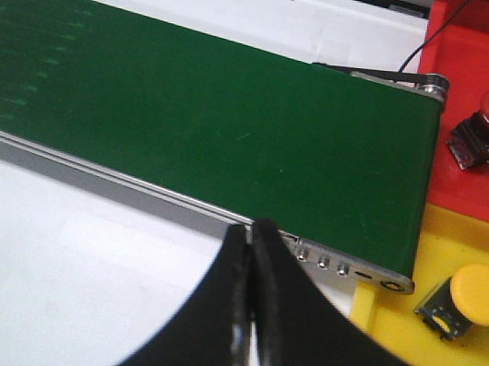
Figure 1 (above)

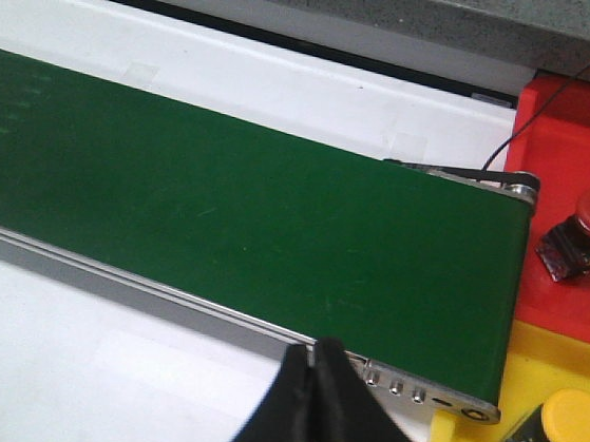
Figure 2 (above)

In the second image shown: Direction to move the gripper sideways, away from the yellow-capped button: left.
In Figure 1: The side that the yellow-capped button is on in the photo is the right.
